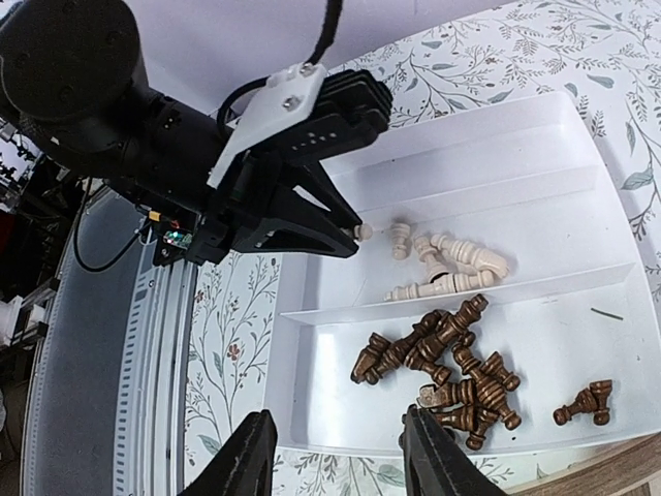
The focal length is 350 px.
(1) Quick one: in the hand's frame, is the white two-compartment tray at [469, 159] up or down from the tool line, and how far?
Solution: 32 mm up
(2) What lateral offset do the fingertips have to make up to be aligned with the white two-compartment tray at [469, 159]?
Solution: 122 mm to the right
(3) Along the gripper's forward direction, how far do the fingertips have left to the white two-compartment tray at [469, 159]?
Solution: 234 mm
